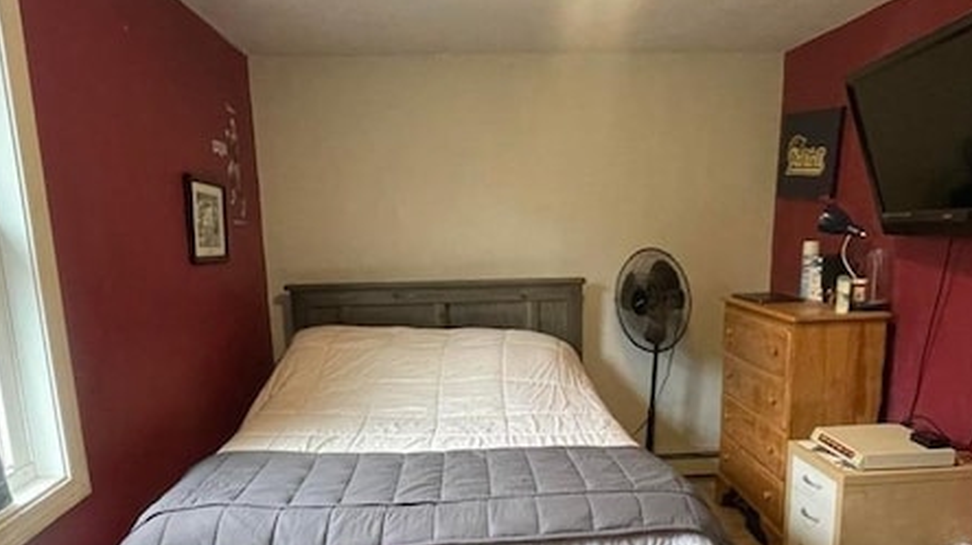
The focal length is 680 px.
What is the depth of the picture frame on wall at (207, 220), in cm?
266.8
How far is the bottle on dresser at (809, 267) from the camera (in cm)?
296.7
